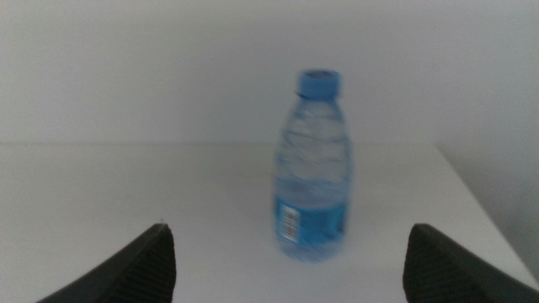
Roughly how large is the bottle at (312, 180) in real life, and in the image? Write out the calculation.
Real size ≈ 16.2 cm
Endpoints: (307, 261), (320, 70)
Apparent size = √((320 - 307)² + (261 - 70)²) = 191 px
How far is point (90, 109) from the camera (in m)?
0.530
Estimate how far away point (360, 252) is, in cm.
34.3
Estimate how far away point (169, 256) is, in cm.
11.4
